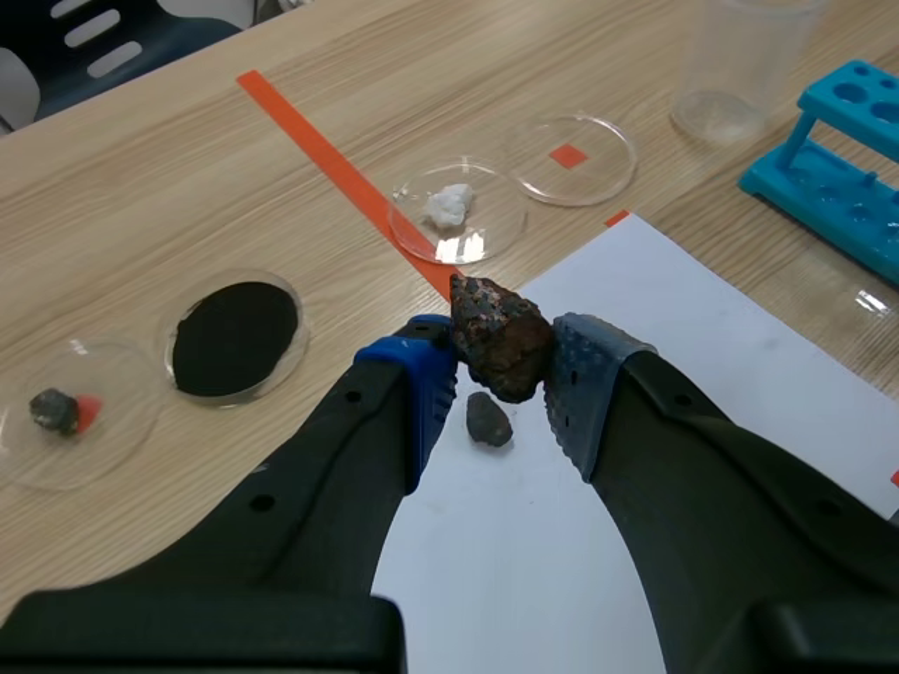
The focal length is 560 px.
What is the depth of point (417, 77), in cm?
44.9
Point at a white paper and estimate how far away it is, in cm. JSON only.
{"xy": [759, 377], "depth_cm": 29.4}
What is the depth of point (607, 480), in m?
0.124
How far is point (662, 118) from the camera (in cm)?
40.6
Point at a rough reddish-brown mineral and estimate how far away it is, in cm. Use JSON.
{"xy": [496, 336], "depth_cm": 13.8}
